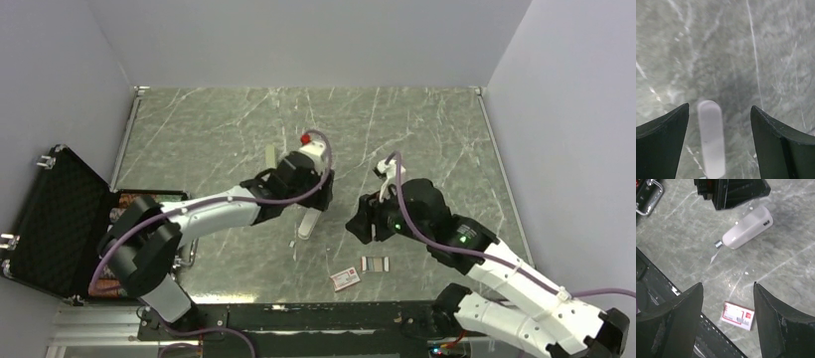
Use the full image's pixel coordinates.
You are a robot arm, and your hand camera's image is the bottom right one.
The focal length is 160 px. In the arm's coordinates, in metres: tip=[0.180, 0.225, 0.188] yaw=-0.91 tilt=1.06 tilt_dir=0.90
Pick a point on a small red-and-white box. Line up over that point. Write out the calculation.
Small red-and-white box: pixel (738, 316)
Going straight down, the gripper lands at: (766, 287)
Offset right in the image: about -0.055 m
Offset up in the image: about -0.057 m
Image right, in the arm's axes = (cos(yaw), sin(yaw)) = (cos(-0.91), sin(-0.91)) = (0.614, -0.790)
Image up, in the arm's axes = (-sin(yaw), cos(yaw)) = (0.790, 0.614)
Move = offset right * image right + offset up * image up = -0.055 * (0.614, -0.790) + (-0.057) * (0.790, 0.614) = (-0.079, 0.008) m
Goal = tip + move = (0.180, 0.225) + (-0.079, 0.008) = (0.101, 0.233) m
Distance to move = sqrt((-0.079)^2 + 0.008^2) = 0.079 m
Lined up before moving (within 0.02 m)? 0.079 >= 0.02, so no
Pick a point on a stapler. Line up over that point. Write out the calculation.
Stapler: pixel (746, 231)
Going straight down, the gripper lands at: (766, 287)
Offset right in the image: about -0.025 m
Offset up in the image: about 0.103 m
Image right, in the arm's axes = (cos(yaw), sin(yaw)) = (cos(-0.91), sin(-0.91)) = (0.614, -0.790)
Image up, in the arm's axes = (-sin(yaw), cos(yaw)) = (0.790, 0.614)
Move = offset right * image right + offset up * image up = -0.025 * (0.614, -0.790) + 0.103 * (0.790, 0.614) = (0.066, 0.083) m
Goal = tip + move = (0.180, 0.225) + (0.066, 0.083) = (0.246, 0.308) m
Distance to move = sqrt(0.066^2 + 0.083^2) = 0.106 m
Lined up before moving (within 0.02 m)? 0.106 >= 0.02, so no
